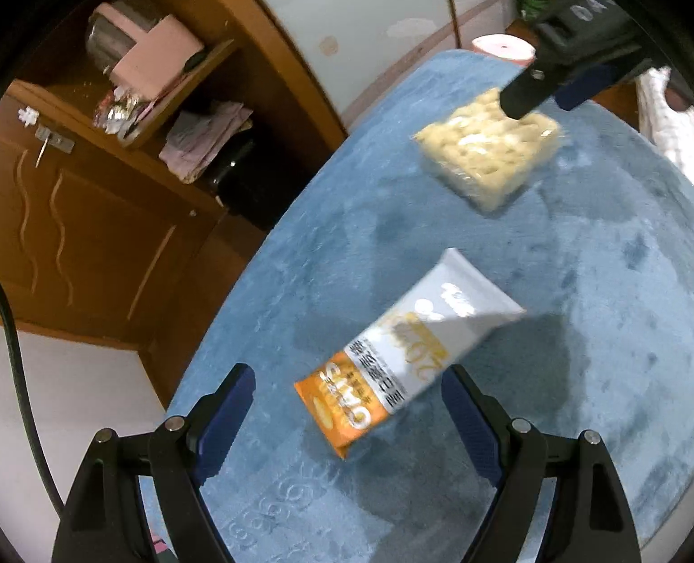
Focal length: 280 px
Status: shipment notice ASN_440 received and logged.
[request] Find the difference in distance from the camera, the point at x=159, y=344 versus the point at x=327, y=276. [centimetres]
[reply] 100.7
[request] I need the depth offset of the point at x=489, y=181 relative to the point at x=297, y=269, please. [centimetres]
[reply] -5.9
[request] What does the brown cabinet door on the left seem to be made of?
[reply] It seems to be made of wood.
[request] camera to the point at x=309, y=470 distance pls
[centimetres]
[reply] 14.8
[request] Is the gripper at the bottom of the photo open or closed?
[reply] Open
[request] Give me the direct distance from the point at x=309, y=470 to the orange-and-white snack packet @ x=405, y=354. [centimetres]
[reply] 10.3
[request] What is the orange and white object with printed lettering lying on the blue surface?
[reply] A snack packet
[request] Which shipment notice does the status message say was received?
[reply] ASN_440
